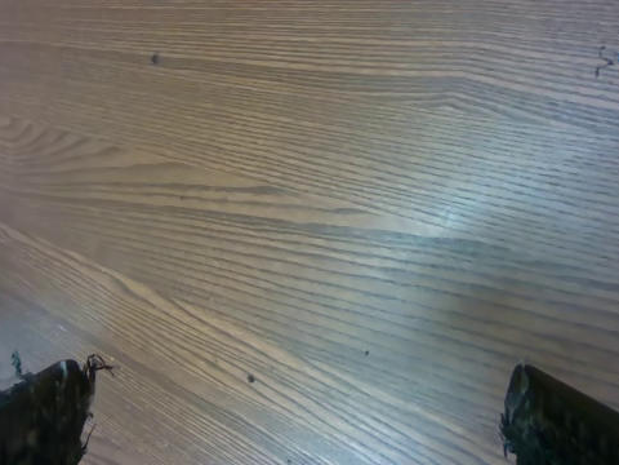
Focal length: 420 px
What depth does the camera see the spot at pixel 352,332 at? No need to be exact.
Roughly 12 in.
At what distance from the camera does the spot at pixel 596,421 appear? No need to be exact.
Roughly 3 in.
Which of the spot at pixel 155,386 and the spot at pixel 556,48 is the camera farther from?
The spot at pixel 155,386.
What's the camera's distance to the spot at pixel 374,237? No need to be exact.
Roughly 12 in.
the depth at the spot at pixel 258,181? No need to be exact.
Roughly 13 in.
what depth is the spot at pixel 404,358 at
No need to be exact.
Roughly 11 in.
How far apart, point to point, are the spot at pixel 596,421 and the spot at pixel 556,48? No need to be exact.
Roughly 10 in.
